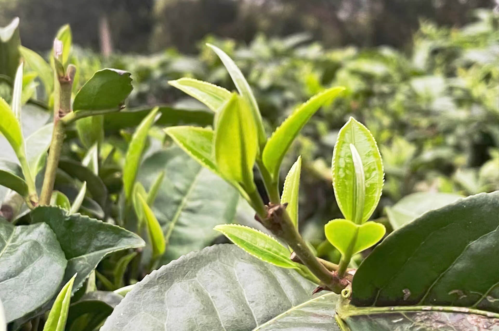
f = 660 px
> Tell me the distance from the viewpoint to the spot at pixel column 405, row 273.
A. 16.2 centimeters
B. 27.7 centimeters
A
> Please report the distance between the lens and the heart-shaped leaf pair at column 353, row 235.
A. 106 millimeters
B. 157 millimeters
B
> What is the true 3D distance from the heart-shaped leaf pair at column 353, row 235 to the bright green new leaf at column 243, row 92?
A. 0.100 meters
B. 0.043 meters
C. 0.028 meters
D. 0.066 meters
B
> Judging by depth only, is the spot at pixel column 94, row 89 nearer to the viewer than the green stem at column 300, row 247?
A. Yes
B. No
B
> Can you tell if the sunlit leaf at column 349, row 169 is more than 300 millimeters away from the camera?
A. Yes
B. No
B
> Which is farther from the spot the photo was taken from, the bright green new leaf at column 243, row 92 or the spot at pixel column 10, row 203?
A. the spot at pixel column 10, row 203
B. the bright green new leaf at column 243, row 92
A
